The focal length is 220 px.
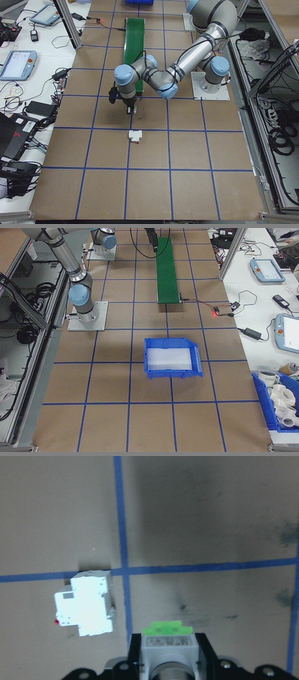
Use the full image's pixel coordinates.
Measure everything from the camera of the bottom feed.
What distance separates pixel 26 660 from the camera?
0.33 m

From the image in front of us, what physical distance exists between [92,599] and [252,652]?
25.5 centimetres

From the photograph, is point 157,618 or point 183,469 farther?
point 157,618

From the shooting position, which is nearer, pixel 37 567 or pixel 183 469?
pixel 183 469

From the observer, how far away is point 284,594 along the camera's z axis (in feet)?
1.03

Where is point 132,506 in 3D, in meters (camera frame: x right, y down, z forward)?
(-0.026, -0.081, 0.287)

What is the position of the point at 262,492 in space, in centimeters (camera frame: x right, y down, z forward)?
(14.7, -9.8, 28.6)

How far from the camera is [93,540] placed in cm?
29.6

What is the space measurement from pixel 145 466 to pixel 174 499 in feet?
0.18

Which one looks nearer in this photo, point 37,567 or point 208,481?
point 208,481

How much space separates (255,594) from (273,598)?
0.03m

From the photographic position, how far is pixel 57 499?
0.28 m

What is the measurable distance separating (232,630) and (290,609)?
0.296 feet

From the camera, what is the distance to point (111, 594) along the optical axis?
0.31 m

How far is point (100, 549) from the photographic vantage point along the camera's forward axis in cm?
29.8

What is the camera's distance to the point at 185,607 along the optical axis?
12.45 inches

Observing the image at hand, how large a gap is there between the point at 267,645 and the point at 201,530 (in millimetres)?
206

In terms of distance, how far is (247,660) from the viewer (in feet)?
1.10

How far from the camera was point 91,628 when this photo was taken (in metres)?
0.28

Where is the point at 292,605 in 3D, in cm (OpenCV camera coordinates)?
(20.6, 5.7, 31.7)

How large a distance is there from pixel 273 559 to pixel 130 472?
0.754 ft
